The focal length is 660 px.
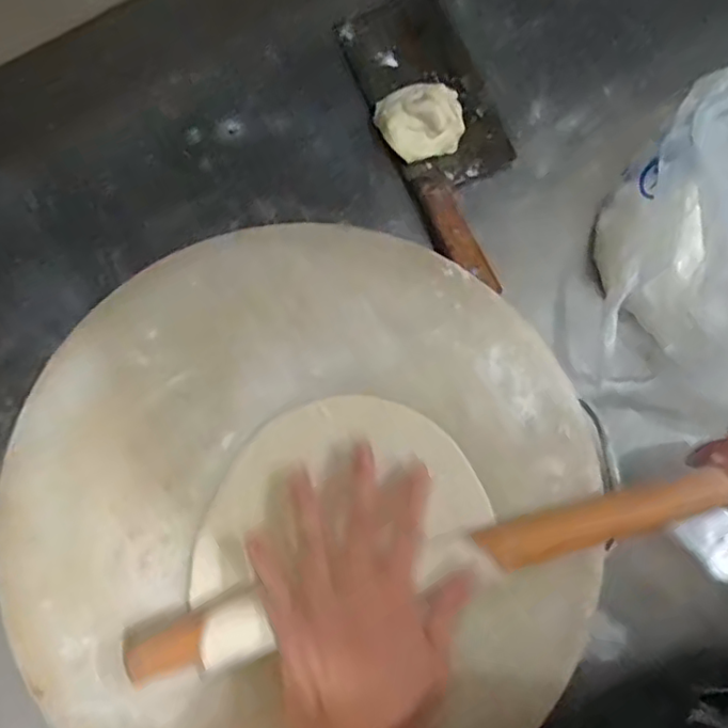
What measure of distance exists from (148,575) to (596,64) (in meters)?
0.556

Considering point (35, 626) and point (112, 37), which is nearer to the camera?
point (35, 626)

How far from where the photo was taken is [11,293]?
1.891 ft

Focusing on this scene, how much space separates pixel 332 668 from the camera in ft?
1.104

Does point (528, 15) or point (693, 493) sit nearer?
point (693, 493)

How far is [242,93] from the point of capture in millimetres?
601

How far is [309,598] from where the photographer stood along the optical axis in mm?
355

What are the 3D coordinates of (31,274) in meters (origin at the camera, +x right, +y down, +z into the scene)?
(-0.287, -0.077, 0.574)

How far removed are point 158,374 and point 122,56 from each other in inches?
12.15

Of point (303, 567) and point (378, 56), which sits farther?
point (378, 56)

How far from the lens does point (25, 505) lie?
408 millimetres

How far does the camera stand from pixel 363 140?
603 mm

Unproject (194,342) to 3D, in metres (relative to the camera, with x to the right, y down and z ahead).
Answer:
(-0.111, -0.014, 0.435)

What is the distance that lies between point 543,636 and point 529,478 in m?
0.092

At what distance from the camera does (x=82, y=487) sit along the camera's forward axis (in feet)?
1.350

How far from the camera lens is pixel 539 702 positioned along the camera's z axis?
0.386 meters

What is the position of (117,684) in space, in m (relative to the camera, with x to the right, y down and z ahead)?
(-0.143, 0.186, 0.386)

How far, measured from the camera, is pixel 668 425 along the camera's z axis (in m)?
0.549

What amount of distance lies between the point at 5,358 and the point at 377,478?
15.22 inches

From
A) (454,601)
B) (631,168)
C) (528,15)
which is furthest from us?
(528,15)

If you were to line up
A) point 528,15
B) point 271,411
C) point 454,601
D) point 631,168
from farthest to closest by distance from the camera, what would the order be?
point 528,15 → point 631,168 → point 271,411 → point 454,601

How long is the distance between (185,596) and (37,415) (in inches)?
5.76

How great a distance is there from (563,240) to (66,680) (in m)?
0.505
